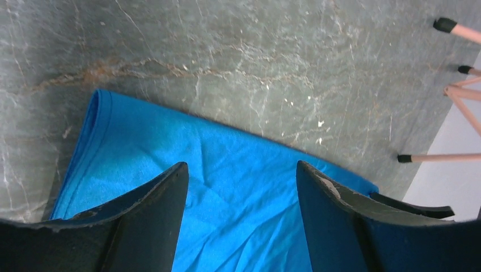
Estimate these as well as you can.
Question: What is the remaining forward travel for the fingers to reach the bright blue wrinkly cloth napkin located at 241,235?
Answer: 0.008 m

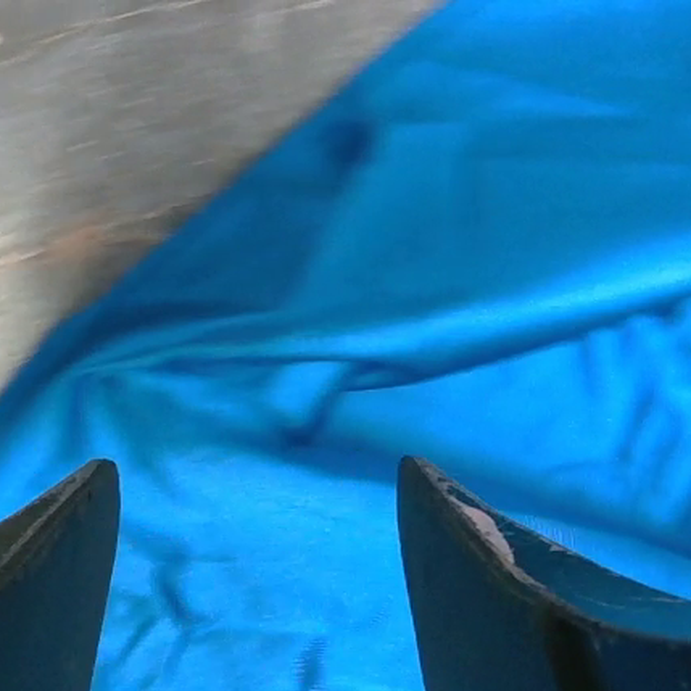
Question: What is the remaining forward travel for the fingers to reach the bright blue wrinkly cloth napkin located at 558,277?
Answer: 0.082 m

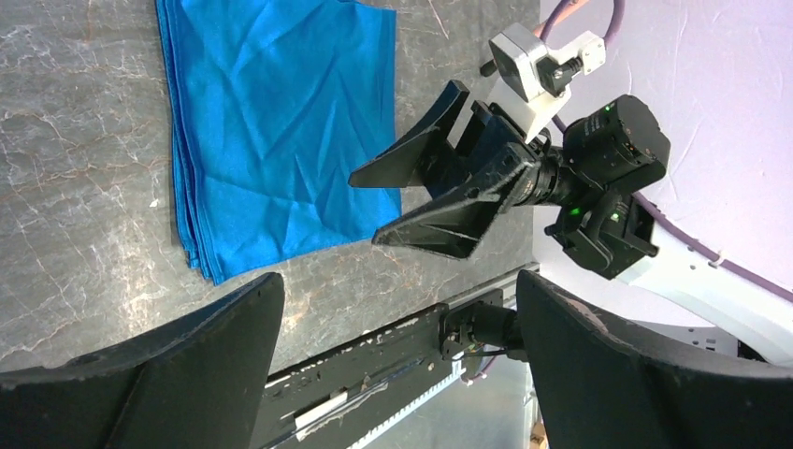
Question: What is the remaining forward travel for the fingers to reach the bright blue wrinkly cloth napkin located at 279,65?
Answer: 0.250 m

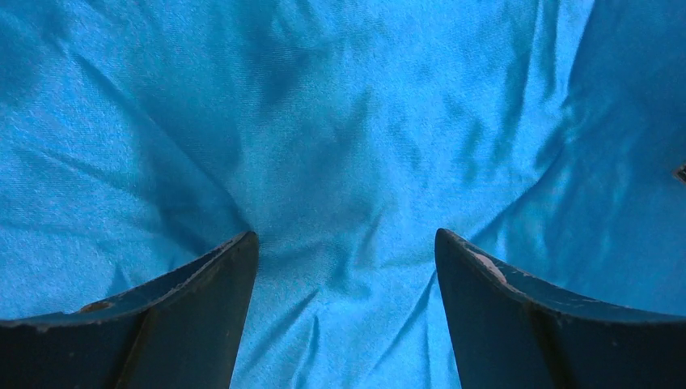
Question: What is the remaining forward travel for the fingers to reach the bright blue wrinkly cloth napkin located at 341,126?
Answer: 0.040 m

